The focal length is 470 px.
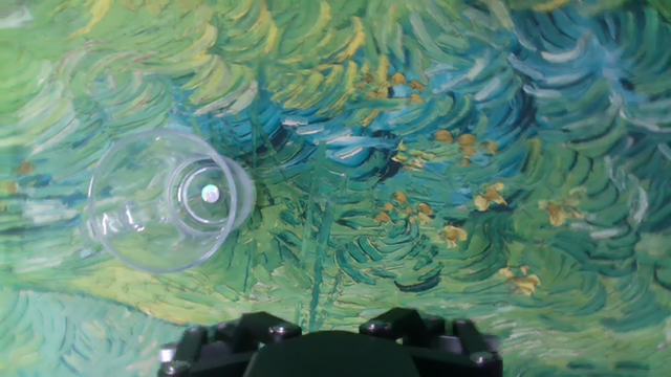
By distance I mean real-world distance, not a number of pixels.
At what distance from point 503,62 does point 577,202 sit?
0.144 m

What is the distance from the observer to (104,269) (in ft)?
1.393

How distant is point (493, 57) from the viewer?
431 mm

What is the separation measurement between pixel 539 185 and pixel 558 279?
0.284ft

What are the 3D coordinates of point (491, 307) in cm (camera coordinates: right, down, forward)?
(13.9, 11.2, 43.2)

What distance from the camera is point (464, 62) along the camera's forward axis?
1.413 feet

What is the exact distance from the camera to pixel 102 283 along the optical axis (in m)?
0.425

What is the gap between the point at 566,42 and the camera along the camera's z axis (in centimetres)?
43.2

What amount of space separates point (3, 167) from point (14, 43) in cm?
11.1

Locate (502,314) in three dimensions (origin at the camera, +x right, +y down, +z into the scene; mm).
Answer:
(149, 119, 432)

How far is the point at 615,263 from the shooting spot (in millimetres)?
433

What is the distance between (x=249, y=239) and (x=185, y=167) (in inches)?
3.41

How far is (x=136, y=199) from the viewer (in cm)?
42.4

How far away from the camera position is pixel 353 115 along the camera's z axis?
43.0 centimetres

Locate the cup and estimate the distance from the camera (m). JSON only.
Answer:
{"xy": [168, 199], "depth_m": 0.424}
